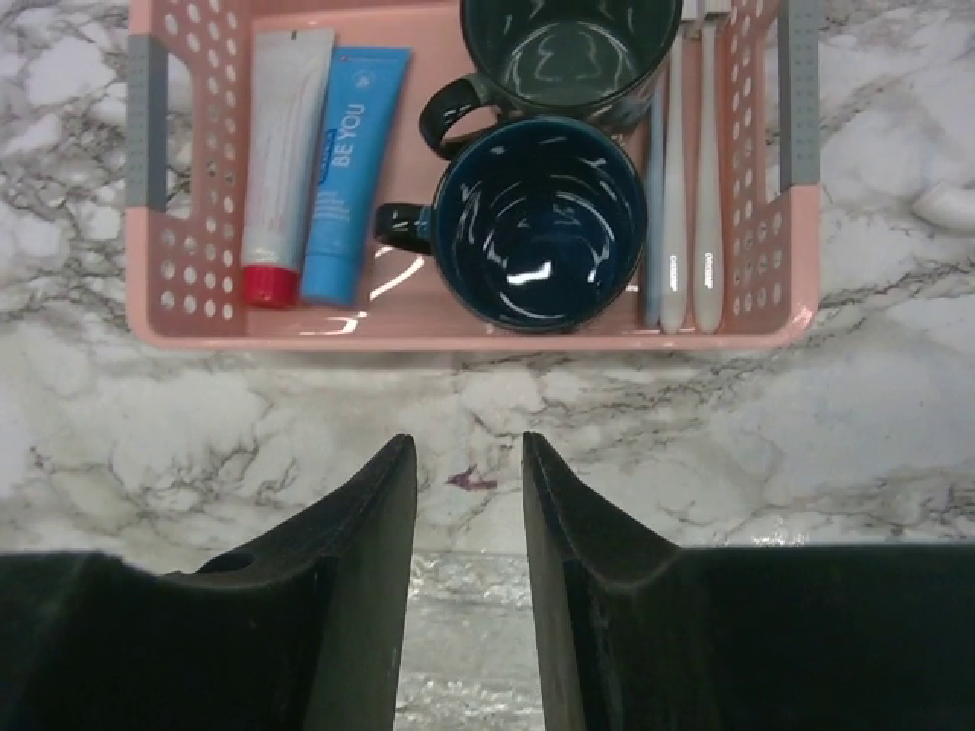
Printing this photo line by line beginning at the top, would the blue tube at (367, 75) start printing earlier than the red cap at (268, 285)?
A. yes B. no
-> A
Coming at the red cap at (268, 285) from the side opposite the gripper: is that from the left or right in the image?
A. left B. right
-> A
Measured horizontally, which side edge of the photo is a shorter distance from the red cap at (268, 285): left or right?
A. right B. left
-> B
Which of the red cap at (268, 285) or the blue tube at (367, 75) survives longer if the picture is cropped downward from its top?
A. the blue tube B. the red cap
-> B
